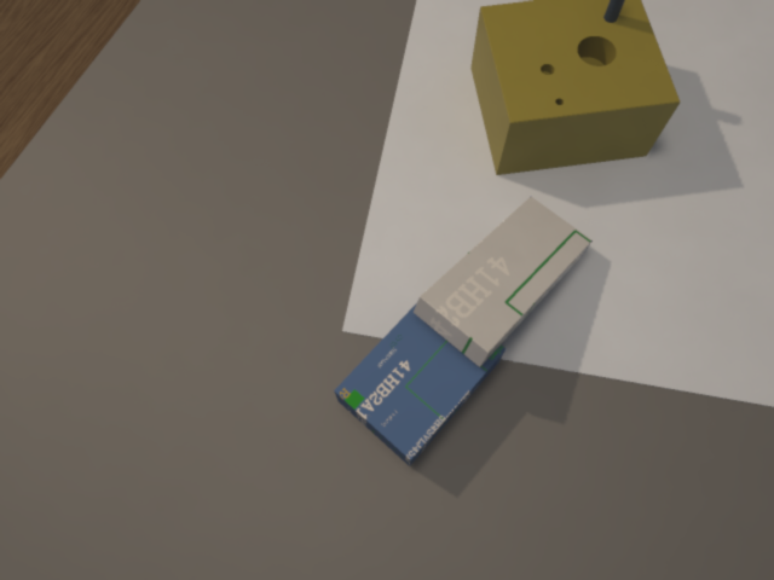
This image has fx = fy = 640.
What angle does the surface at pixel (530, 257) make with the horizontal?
17 deg
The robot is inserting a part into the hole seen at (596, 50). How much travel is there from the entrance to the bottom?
1.8 centimeters
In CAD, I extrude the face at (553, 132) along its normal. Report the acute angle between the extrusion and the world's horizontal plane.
0 deg
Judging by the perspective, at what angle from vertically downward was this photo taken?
22 deg
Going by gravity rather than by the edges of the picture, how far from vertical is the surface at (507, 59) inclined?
90 deg
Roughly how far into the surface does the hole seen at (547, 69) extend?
0.7 centimeters
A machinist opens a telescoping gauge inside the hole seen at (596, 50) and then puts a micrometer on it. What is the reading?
2.3 centimeters
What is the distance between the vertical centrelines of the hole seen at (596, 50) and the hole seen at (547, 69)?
3.4 centimeters
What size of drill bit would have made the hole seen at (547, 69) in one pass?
0.8 centimeters
